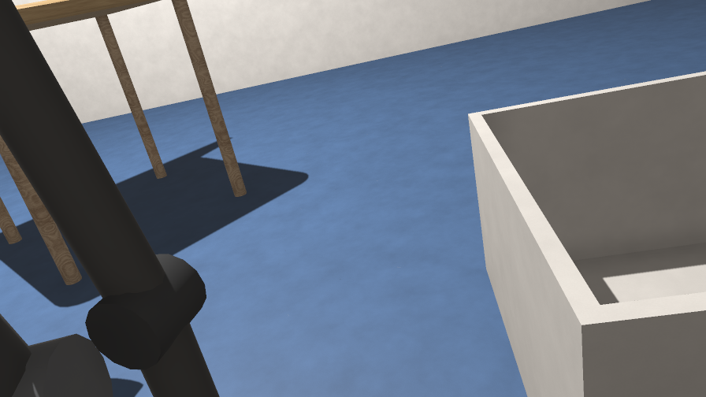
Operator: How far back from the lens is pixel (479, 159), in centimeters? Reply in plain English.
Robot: The camera sees pixel (479, 159) at a depth of 58 centimetres.
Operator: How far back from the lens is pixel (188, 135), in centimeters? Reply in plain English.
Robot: The camera sees pixel (188, 135) at a depth of 183 centimetres.
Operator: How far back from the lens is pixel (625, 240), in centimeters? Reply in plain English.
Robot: The camera sees pixel (625, 240) at a depth of 66 centimetres.
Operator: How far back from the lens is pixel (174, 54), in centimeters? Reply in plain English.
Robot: The camera sees pixel (174, 54) at a depth of 246 centimetres.
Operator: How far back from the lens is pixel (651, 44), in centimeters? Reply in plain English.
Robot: The camera sees pixel (651, 44) at a depth of 167 centimetres.
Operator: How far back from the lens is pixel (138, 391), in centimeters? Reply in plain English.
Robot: The camera sees pixel (138, 391) at a depth of 62 centimetres.
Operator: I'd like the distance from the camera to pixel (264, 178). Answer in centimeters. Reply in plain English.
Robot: From the viewpoint of this photo, pixel (264, 178) is 124 centimetres away.
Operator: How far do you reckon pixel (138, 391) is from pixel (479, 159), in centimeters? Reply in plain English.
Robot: A straight line from pixel (138, 391) to pixel (479, 159) would be 49 centimetres long.
